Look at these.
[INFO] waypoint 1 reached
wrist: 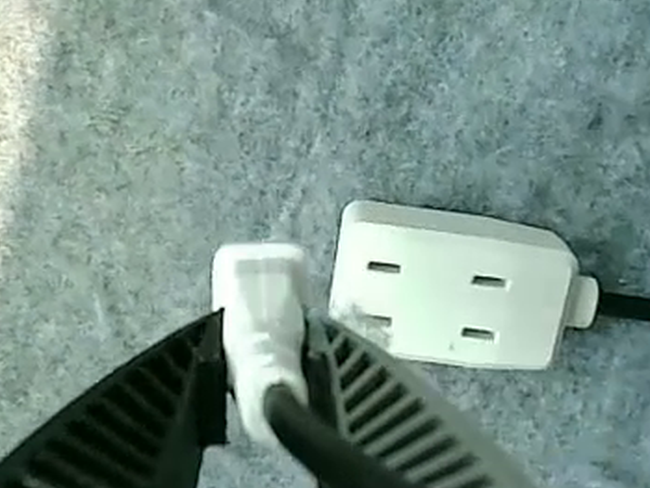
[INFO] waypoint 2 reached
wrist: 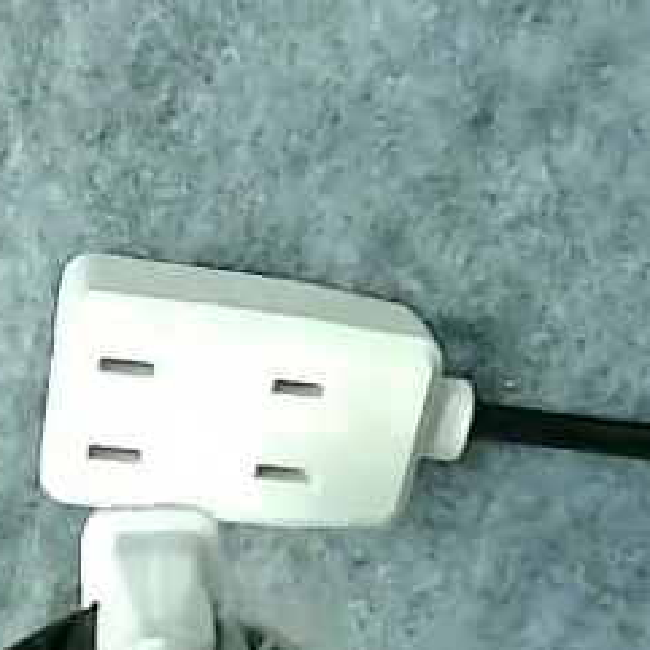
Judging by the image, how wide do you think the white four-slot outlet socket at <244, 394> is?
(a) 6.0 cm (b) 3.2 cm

b

